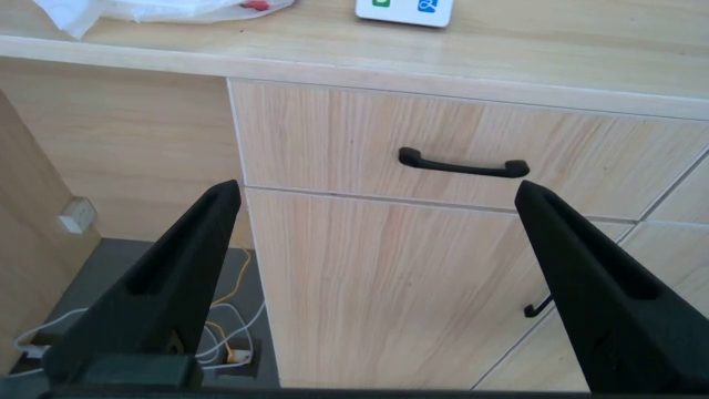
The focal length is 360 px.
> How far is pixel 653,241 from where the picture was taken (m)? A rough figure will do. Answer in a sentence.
From the lens, pixel 653,241 is about 0.40 m away.
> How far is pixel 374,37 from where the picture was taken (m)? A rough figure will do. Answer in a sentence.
From the lens, pixel 374,37 is about 0.33 m away.
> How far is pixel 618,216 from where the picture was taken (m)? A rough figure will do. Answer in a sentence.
From the lens, pixel 618,216 is about 0.37 m away.
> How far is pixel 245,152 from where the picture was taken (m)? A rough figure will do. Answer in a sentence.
From the lens, pixel 245,152 is about 0.33 m away.
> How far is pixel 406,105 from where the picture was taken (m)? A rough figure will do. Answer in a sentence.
From the lens, pixel 406,105 is about 0.29 m away.
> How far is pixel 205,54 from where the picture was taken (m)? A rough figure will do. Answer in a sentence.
From the lens, pixel 205,54 is about 0.28 m away.
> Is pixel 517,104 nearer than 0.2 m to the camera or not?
no
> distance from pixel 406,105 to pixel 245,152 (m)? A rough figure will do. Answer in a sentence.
Measured point to point, pixel 406,105 and pixel 245,152 are 0.15 m apart.
